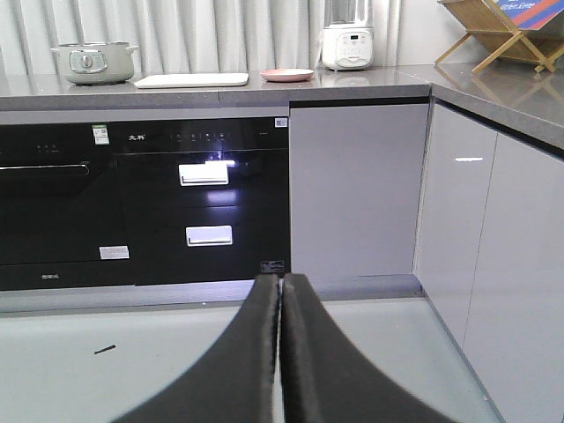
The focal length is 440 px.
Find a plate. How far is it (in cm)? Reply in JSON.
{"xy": [275, 75], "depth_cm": 151.6}
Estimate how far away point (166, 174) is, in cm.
148.8
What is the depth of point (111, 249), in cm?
156.6
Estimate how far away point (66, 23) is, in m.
1.88
